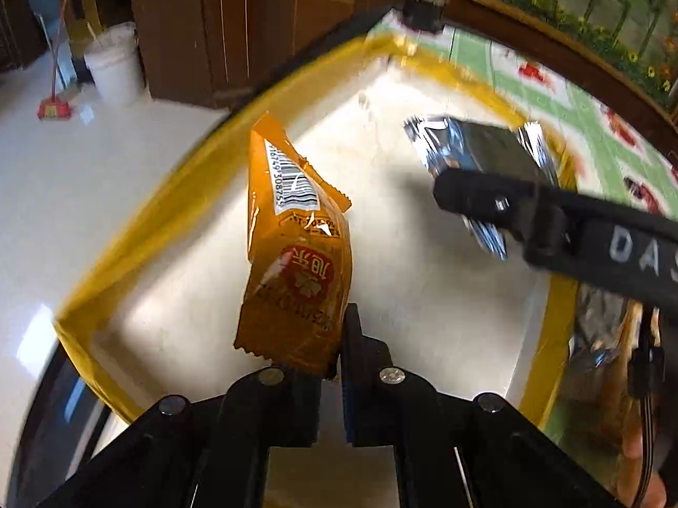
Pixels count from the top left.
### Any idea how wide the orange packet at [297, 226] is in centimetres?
3.1 centimeters

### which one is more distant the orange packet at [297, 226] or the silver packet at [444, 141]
the silver packet

